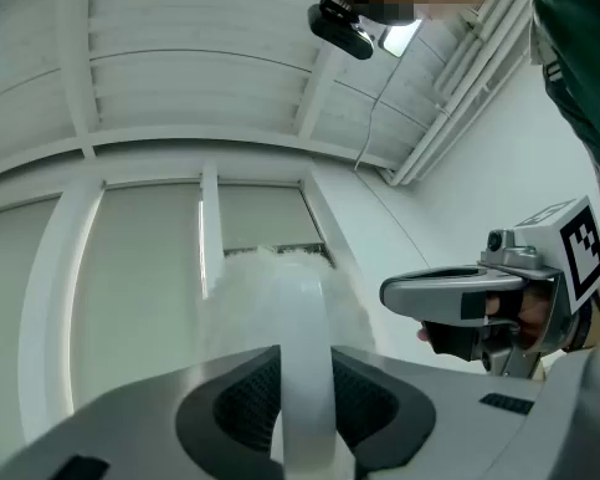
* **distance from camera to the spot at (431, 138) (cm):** 160.7
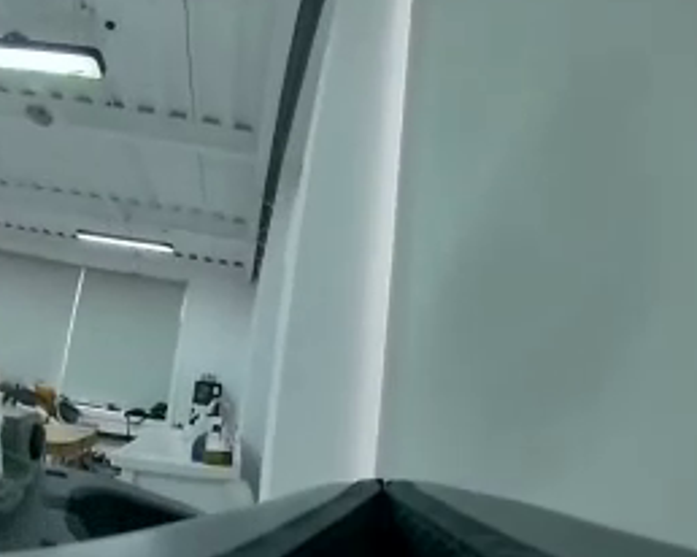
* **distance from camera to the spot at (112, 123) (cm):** 231.2
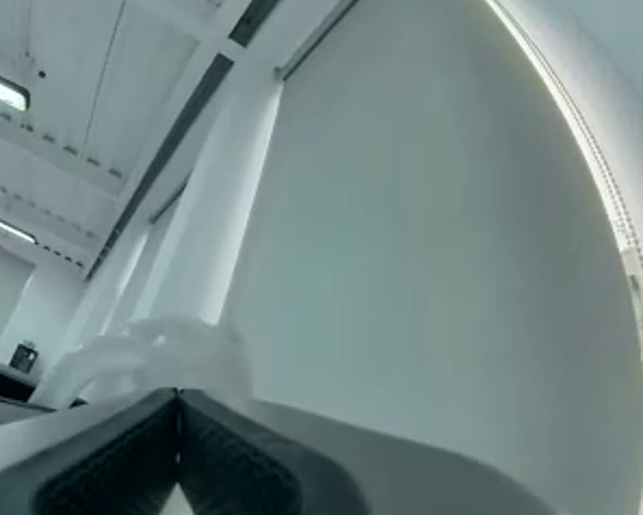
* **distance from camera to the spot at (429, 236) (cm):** 43.3
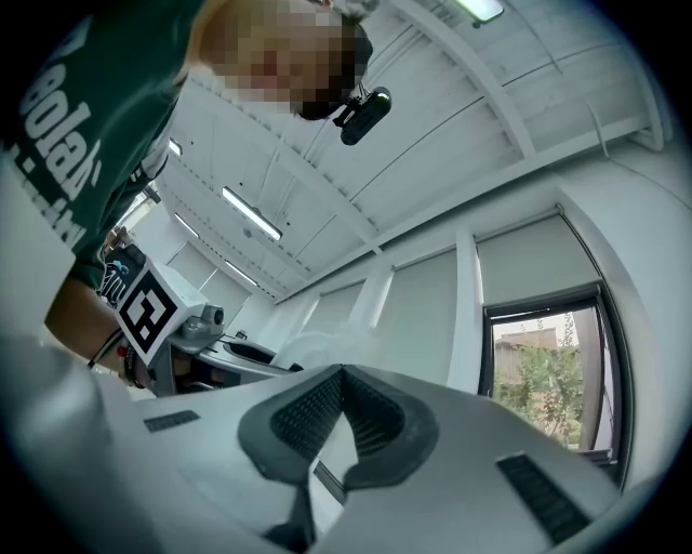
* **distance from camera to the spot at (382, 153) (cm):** 108.4
